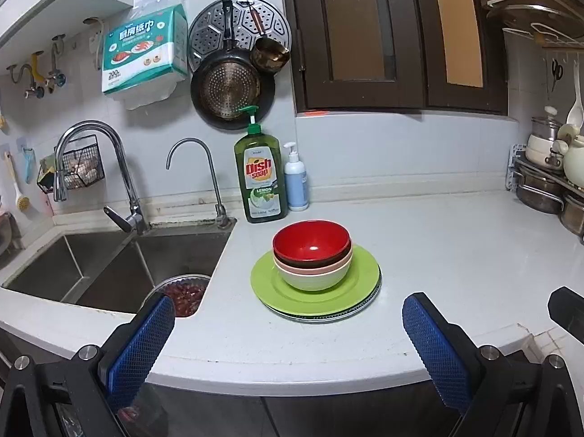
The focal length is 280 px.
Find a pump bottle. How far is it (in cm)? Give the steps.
Pixel: (295, 180)
Opposite edges: (291, 143), (299, 211)
Size in the image = sqrt((299 - 291)^2 + (211 - 143)^2) = 68 px
Physical size ≈ 18.5 cm
Depth = focal length * physical size / size in the image = 280 * 18.5 / 68 = 76.2 cm
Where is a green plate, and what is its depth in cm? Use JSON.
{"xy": [362, 277], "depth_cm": 44.7}
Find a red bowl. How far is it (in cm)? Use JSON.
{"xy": [311, 242], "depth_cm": 47.8}
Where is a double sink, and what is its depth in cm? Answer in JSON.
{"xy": [112, 265], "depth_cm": 64.2}
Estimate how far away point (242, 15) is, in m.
0.587
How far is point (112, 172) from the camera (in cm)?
80.5
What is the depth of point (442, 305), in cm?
37.7
